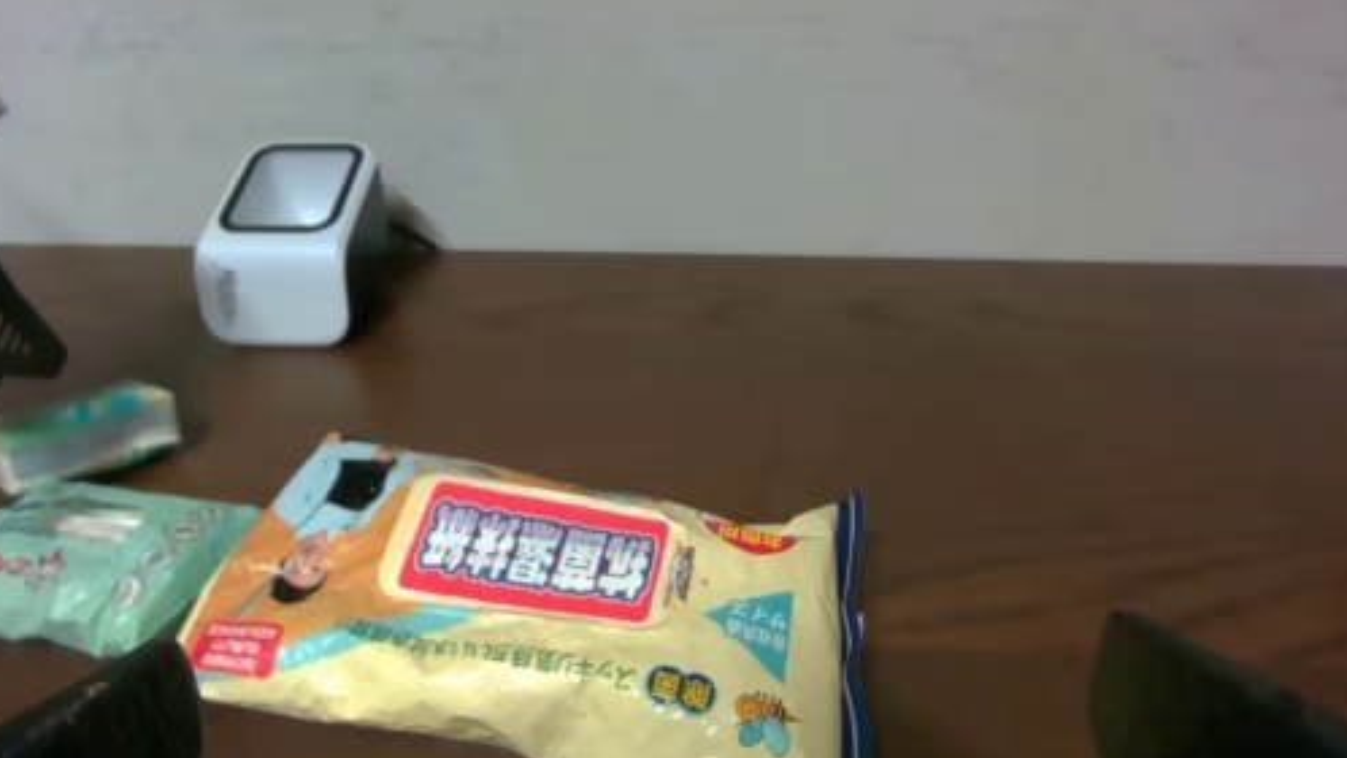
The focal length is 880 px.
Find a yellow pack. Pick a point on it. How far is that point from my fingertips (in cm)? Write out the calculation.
Where the fingertips would meet: pixel (620, 708), depth ≈ 9.5 cm
Yellow pack: pixel (453, 596), depth ≈ 27.1 cm
Ahead = object depth − fingertip depth = 27.1 − 9.5 = 17.6 cm
Right of the fingertips ≈ -5.2 cm
Down from the fingertips ≈ 3.0 cm
Distance = √(ahead² + right² + down²) = √(17.6² + (-5.2)² + 3.0²) = 18.6 cm
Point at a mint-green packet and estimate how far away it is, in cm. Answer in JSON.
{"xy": [79, 567], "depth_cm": 30.4}
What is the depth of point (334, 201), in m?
0.496
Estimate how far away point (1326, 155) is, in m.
0.526
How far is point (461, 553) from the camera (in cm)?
28.1
